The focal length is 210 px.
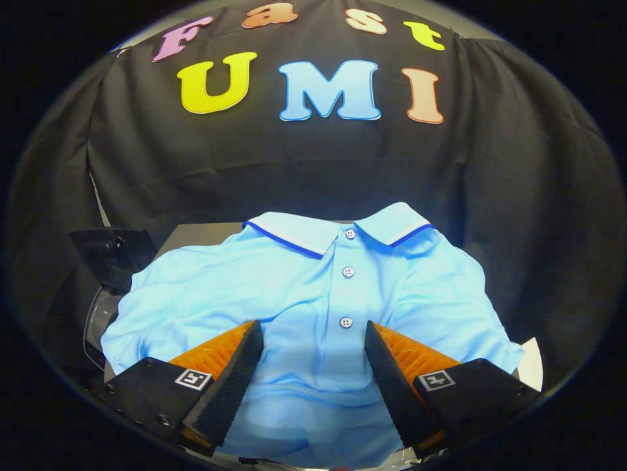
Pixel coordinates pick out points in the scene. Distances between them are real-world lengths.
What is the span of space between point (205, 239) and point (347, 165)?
63.7cm

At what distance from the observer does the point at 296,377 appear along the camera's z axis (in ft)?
0.317

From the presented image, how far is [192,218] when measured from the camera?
79.8 centimetres

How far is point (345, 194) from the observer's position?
0.804m

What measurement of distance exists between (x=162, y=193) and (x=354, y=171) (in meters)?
0.788

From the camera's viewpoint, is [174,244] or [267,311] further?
[174,244]

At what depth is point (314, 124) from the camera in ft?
2.112

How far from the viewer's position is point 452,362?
0.068 metres

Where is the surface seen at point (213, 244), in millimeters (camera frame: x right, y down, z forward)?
(-116, 11, 223)

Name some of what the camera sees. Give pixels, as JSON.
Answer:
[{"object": "light blue polo shirt", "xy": [314, 288]}]

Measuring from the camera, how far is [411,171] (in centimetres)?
72.3

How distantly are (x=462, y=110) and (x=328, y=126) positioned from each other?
0.574 metres

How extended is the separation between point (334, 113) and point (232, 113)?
37.0cm

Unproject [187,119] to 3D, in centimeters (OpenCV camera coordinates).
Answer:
(-49.0, -51.4, 57.4)

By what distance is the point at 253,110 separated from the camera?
0.610m

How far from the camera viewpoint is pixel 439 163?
0.689 meters

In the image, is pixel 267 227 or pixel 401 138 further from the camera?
pixel 401 138
